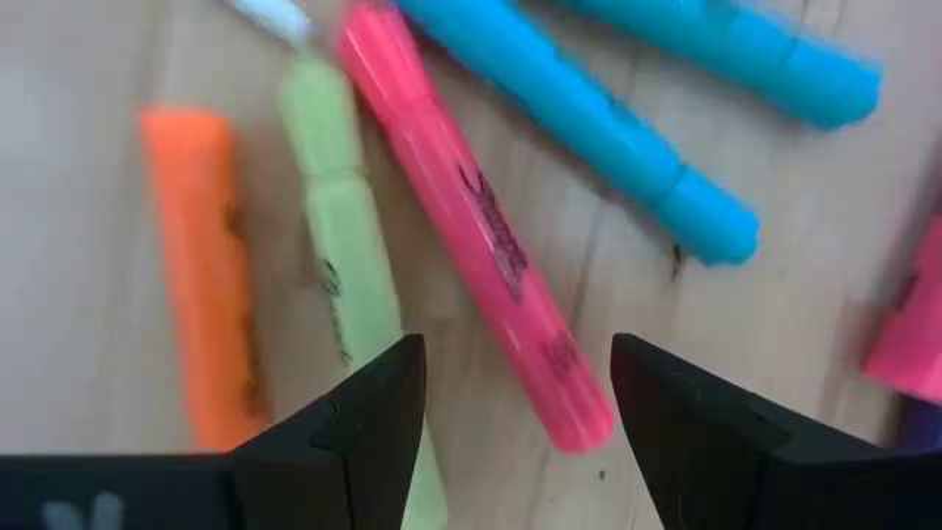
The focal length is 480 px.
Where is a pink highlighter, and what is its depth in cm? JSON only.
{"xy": [377, 52], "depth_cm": 11.0}
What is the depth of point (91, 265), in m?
0.125
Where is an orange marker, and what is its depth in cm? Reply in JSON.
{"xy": [187, 134], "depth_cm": 10.7}
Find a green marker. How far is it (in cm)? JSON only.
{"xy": [318, 111], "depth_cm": 11.2}
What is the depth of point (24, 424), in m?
0.128
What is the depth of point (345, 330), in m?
0.118
